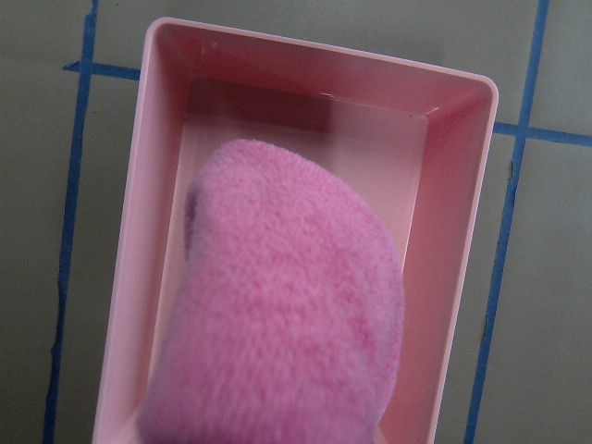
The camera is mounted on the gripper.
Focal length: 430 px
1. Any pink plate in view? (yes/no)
no
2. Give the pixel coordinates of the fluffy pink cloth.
(286,343)
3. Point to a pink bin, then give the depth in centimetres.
(453,267), 31 centimetres
